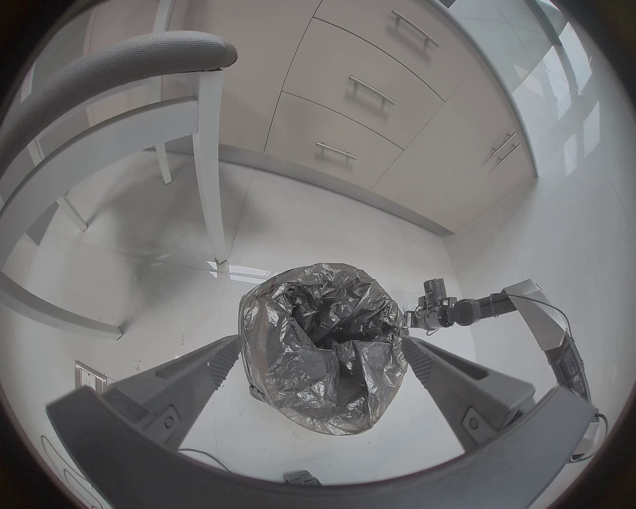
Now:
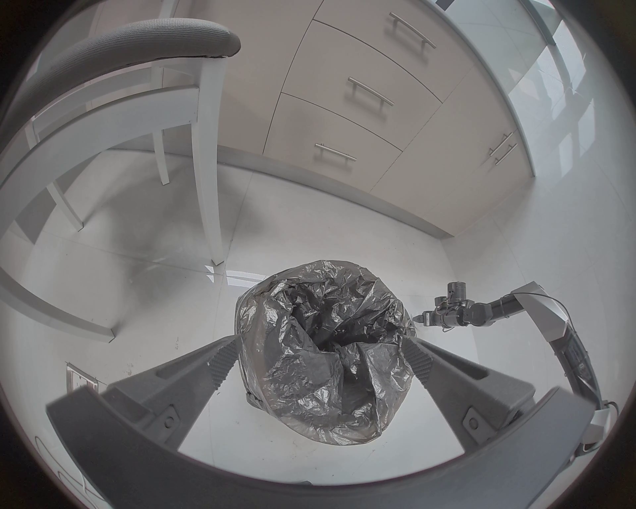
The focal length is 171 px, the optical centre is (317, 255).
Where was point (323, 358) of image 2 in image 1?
[320, 356]
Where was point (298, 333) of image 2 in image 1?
[297, 332]
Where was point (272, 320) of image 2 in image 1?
[274, 321]
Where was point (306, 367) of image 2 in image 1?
[304, 364]
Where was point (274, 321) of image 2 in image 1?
[275, 322]
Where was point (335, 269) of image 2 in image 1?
[333, 272]
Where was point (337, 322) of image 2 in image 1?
[334, 321]
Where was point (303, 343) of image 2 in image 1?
[302, 341]
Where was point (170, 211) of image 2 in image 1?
[173, 210]
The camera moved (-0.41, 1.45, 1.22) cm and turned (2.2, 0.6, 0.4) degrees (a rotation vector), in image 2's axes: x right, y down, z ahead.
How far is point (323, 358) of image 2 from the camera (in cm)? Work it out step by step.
In image 1: (320, 356)
Lens distortion: too large to triangulate
Estimated depth ≈ 16.3 cm
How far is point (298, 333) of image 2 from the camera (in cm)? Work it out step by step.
In image 1: (297, 332)
Lens distortion: small
With the camera's turn undone = (297, 332) rotated by (-2.2, -0.6, -0.4) degrees = (295, 340)
Disparity in y = 340 - 333 = 7 px, too small to triangulate
Estimated depth ≈ 16.8 cm
